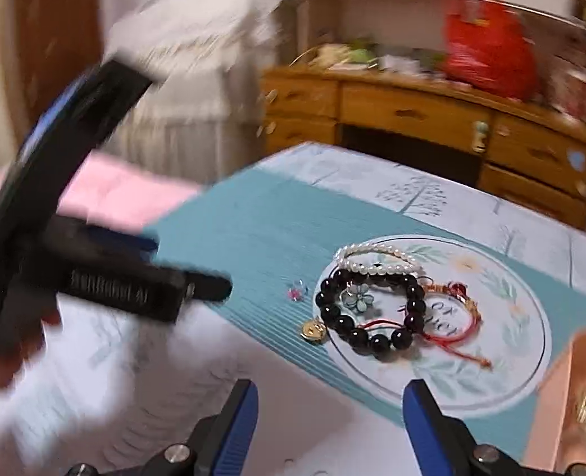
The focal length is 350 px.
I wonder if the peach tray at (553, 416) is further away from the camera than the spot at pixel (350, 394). no
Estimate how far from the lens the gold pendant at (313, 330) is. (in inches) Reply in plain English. In this image, the depth of the gold pendant at (313, 330) is roughly 9.4 in.
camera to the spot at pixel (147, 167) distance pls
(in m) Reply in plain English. Along the camera's viewing axis, the spot at pixel (147, 167) is 1.719 m out.
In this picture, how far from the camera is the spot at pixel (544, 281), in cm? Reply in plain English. The depth of the spot at pixel (544, 281) is 27.3 cm.
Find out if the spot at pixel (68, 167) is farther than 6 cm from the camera yes
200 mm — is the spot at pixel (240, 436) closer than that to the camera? yes
